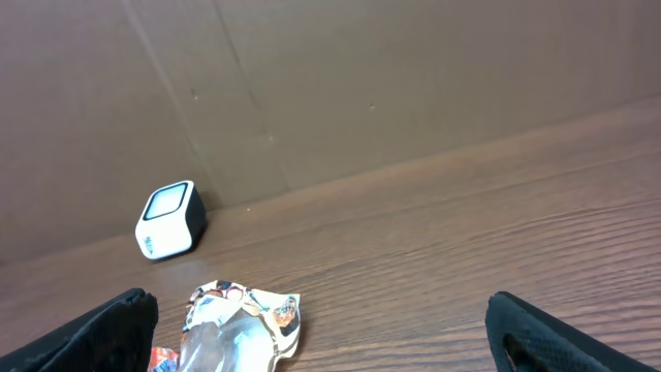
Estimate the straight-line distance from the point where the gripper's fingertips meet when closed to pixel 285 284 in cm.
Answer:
33.3

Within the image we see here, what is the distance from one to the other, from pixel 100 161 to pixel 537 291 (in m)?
0.760

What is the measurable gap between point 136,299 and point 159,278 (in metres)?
0.492

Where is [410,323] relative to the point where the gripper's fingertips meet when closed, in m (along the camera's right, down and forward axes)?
(0.076, 0.093, 0.212)

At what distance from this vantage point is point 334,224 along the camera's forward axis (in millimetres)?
501

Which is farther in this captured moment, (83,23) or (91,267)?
(91,267)

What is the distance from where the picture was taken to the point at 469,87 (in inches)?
22.06

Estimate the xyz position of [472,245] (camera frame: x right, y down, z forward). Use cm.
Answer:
(16.2, 6.8, 37.3)

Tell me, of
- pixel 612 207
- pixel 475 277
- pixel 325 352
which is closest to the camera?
pixel 325 352

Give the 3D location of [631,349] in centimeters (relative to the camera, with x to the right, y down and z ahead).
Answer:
(21.2, 11.5, 23.3)

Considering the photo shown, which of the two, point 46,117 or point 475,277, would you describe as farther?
point 46,117

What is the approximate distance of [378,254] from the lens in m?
0.408

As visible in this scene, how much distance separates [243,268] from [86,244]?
1.674 ft

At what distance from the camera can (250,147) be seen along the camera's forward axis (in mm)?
632

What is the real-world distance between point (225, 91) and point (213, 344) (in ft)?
1.408

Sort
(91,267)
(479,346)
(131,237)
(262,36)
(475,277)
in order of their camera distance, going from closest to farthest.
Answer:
(479,346), (475,277), (262,36), (91,267), (131,237)

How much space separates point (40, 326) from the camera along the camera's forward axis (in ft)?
1.640

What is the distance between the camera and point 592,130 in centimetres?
51.4

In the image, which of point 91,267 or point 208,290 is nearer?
point 208,290

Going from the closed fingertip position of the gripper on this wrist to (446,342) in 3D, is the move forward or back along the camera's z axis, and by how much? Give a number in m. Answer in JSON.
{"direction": "forward", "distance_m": 0.184}

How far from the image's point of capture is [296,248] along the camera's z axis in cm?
47.4

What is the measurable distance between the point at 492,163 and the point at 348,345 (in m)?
0.366

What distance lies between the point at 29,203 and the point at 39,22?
40.0cm

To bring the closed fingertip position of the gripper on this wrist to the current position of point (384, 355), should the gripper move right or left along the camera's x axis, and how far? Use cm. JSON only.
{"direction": "right", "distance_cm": 4.9}

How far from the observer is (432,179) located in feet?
1.751

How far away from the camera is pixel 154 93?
1.972 feet

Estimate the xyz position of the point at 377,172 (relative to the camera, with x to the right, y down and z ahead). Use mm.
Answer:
(92, -23, 621)
